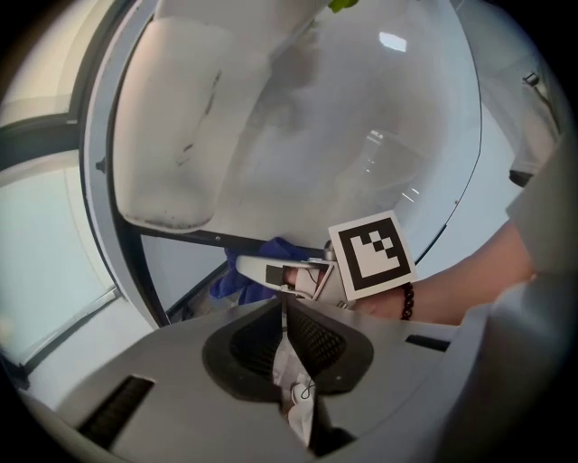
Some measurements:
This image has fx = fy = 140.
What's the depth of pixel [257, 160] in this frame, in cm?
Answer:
12.5 centimeters
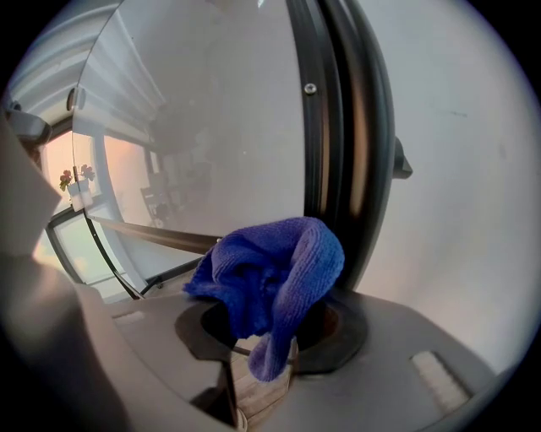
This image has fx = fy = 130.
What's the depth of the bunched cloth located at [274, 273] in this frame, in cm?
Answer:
8.1 centimeters
